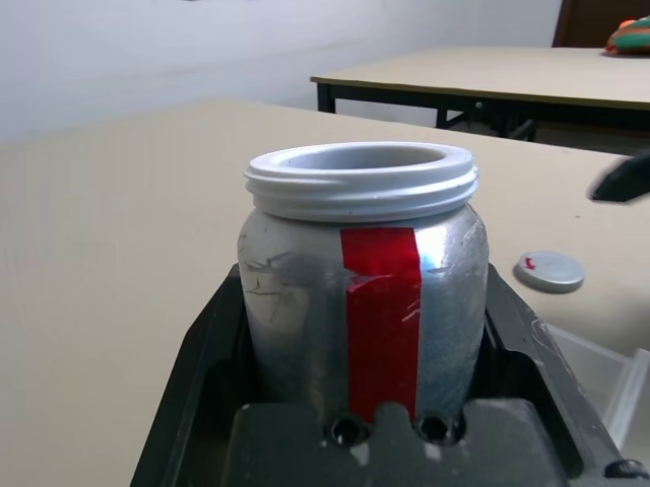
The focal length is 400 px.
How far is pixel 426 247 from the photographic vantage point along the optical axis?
73mm

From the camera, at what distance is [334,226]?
0.247 ft

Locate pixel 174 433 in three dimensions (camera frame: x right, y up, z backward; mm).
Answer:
(-26, -32, -66)

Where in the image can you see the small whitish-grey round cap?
[549, 270]

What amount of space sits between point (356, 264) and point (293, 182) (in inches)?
0.76

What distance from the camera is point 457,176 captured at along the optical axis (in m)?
0.079

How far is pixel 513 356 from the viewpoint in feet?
0.256

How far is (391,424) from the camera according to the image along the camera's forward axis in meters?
0.061

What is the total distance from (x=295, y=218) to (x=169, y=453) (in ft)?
0.148

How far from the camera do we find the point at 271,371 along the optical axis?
0.273 ft

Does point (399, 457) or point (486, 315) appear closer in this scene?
point (399, 457)

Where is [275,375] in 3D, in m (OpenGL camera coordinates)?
(-0.011, -0.027, -0.083)

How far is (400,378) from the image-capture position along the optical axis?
77 millimetres

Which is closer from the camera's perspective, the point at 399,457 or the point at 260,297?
the point at 399,457

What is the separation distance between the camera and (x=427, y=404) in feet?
0.259

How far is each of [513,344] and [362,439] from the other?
38 mm

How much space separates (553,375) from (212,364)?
0.209ft
